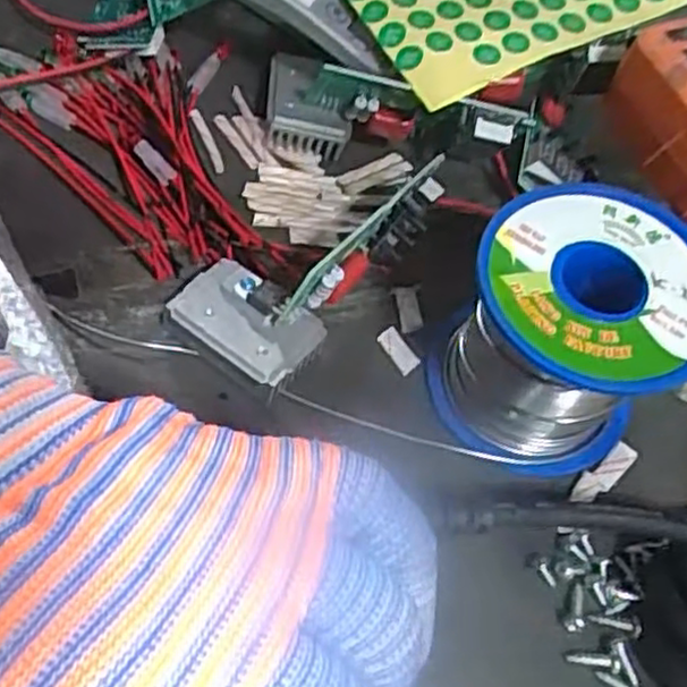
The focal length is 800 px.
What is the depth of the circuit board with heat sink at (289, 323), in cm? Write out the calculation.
Edge pixels: (221, 358), (442, 154)
True size ~ 9.9 cm
Size in pixels = sqrt((442 - 221)**2 + (358 - 154)**2) = 301 px
Depth = focal length * true size / size in pixels = 800 * 9.9 / 301 = 26.3 cm
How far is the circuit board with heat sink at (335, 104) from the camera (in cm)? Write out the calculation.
Edge pixels: (270, 62), (412, 99)
True size ~ 5.7 cm
Size in pixels = sqrt((412 - 270)**2 + (99 - 62)**2) = 147 px
Depth = focal length * true size / size in pixels = 800 * 5.7 / 147 = 31.0 cm
